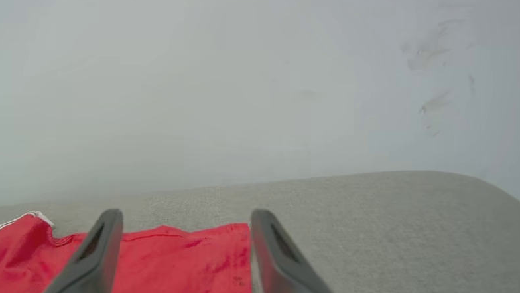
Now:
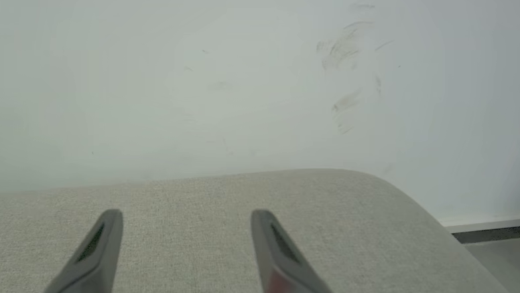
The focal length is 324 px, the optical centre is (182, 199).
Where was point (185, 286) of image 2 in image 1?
hidden
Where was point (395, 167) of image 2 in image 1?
[493, 171]
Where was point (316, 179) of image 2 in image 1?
[409, 180]
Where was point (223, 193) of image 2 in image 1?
[311, 194]
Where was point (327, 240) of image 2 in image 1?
[429, 238]
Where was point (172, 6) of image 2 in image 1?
[255, 21]
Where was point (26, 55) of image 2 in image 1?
[121, 74]
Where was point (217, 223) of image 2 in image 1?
[309, 221]
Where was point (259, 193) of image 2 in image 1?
[349, 193]
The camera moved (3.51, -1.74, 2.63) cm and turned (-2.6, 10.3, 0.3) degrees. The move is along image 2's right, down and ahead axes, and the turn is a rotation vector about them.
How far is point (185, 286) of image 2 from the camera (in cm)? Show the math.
In image 1: hidden, so can't triangulate
Depth by eye ~ 26.2 cm
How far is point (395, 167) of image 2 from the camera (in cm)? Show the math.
In image 1: (493, 171)
Lens distortion: too large to triangulate
Depth by eye ~ 61.3 cm
